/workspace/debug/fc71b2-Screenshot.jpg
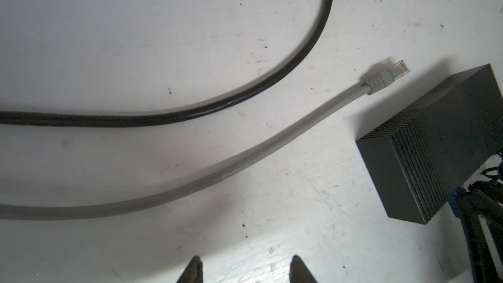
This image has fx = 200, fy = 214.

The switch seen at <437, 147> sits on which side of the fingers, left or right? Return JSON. {"value": "right"}
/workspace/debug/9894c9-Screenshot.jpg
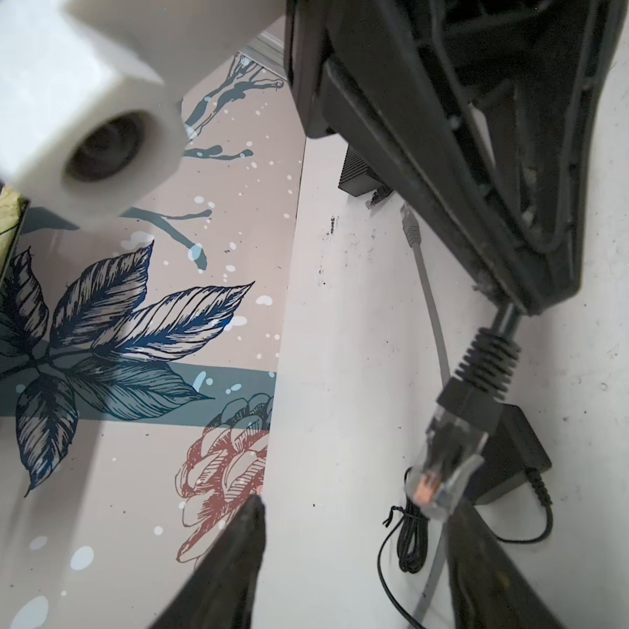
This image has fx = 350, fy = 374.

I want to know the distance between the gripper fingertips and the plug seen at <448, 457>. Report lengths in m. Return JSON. {"value_m": 0.032}
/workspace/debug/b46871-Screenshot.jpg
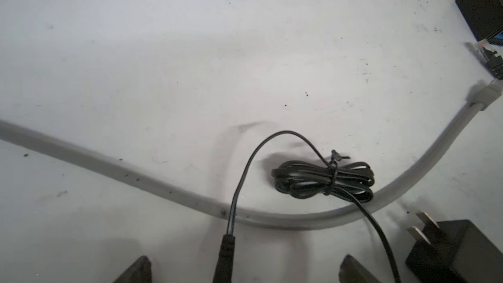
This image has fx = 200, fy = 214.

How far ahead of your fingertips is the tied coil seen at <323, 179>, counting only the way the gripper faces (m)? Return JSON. {"value_m": 0.032}
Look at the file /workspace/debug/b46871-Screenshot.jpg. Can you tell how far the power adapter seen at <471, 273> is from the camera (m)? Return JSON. {"value_m": 0.100}
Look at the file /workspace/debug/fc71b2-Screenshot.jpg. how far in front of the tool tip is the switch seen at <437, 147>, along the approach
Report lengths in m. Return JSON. {"value_m": 0.074}
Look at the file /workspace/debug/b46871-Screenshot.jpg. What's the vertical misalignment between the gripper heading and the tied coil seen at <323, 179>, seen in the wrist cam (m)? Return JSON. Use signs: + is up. {"up_m": 0.023}
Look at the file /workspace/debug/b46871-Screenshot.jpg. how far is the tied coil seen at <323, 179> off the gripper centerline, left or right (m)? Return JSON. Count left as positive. {"left_m": -0.045}
